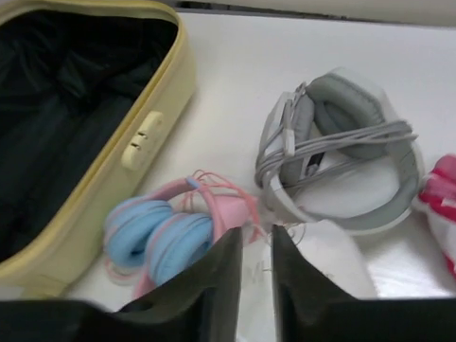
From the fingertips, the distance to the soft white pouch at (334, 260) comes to 17.9 cm.
